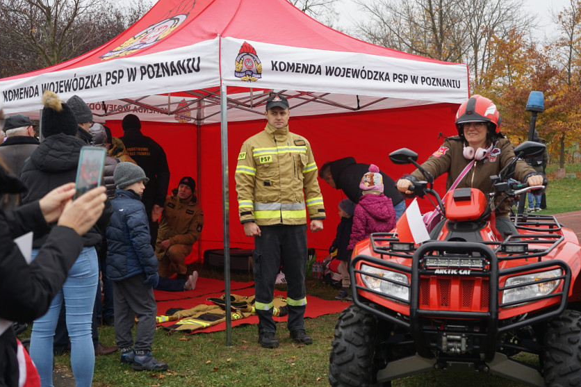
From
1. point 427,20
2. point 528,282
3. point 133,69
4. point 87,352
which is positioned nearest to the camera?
point 528,282

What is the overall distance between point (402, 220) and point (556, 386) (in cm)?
130

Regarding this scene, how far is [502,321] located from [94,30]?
23.4m

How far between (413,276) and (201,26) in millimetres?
4100

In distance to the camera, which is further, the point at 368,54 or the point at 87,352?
the point at 368,54

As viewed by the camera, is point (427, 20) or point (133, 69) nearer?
point (133, 69)

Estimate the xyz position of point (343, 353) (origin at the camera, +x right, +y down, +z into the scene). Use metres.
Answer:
(0.30, 0.91, 3.33)

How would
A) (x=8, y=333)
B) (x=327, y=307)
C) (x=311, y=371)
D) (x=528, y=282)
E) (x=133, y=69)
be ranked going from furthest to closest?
(x=327, y=307), (x=133, y=69), (x=311, y=371), (x=528, y=282), (x=8, y=333)

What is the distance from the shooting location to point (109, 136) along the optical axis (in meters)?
7.48

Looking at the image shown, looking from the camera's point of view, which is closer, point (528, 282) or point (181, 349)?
point (528, 282)

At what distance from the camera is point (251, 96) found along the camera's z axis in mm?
8077

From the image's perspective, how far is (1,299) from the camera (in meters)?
1.56

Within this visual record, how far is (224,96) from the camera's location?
5442mm

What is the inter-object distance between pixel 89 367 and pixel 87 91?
3.39 metres

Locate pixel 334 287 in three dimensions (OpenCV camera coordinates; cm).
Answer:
(61, 131, 813)

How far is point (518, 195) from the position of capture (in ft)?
11.3

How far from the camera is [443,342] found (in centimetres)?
307

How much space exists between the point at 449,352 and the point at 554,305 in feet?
1.97

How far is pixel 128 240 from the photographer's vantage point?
475cm

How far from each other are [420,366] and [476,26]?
92.7ft

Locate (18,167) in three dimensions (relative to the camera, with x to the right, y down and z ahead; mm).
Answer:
(-2369, -232, 5200)

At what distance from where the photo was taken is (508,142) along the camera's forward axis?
4.02m

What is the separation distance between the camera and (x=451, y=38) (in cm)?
2702
